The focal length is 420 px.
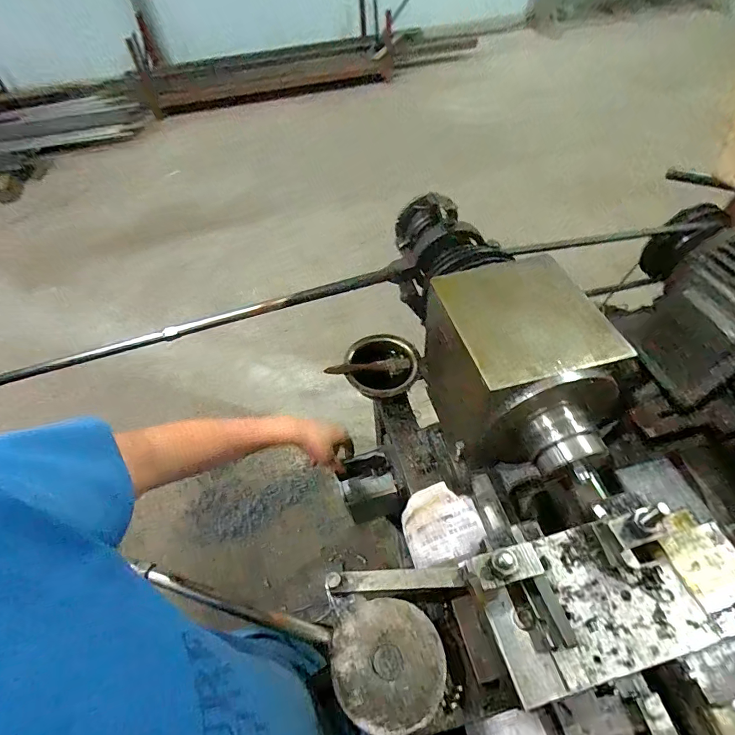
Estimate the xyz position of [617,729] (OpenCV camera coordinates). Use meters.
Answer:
(0.211, 0.306, 0.356)

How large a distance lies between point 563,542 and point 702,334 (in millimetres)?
324

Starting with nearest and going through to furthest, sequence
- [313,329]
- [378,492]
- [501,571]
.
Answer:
[501,571] < [378,492] < [313,329]

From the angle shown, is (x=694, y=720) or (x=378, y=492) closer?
(x=694, y=720)

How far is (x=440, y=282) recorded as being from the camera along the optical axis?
0.506 m

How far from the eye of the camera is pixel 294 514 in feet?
4.511

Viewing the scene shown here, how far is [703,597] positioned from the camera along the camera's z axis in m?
0.398

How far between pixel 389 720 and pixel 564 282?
455 millimetres

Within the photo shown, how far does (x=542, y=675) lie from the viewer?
33.7 cm

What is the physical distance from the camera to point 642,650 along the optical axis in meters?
0.343

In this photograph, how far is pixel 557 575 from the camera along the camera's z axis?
15.13 inches

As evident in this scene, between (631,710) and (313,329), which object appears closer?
(631,710)

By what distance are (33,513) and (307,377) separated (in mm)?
1507

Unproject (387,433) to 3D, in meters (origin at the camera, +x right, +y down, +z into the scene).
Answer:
(0.035, 0.118, 0.751)

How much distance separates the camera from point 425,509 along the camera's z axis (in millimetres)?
632

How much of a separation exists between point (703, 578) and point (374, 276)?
1.718 ft

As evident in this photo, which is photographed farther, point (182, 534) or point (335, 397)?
point (335, 397)

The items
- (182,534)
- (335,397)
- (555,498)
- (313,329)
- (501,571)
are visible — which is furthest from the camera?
(313,329)

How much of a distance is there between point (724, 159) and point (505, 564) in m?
0.902

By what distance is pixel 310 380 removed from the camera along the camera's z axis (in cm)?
172.8

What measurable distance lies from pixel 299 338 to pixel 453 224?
1310 mm

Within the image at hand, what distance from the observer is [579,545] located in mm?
396

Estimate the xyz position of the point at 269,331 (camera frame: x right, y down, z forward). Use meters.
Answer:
(-0.432, -0.157, 1.857)
